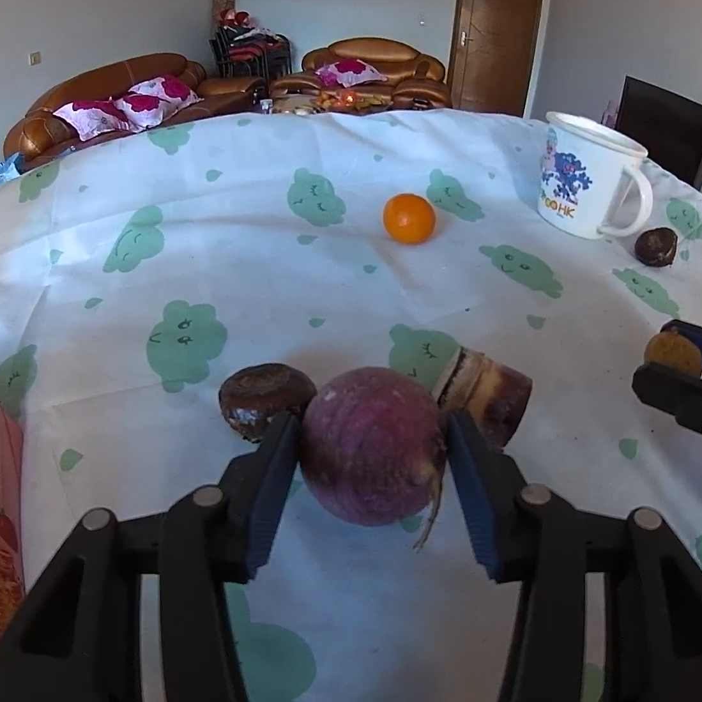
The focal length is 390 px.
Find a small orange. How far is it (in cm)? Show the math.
Pixel: (409, 218)
Edges: (382, 219), (435, 219)
Apparent size = 435 - 382 = 53 px
Actual size ≈ 3.7 cm
Depth = focal length * actual size / apparent size = 390 * 3.7 / 53 = 27.2 cm
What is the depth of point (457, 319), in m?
0.21
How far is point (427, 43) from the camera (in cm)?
324.7
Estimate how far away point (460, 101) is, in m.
3.65
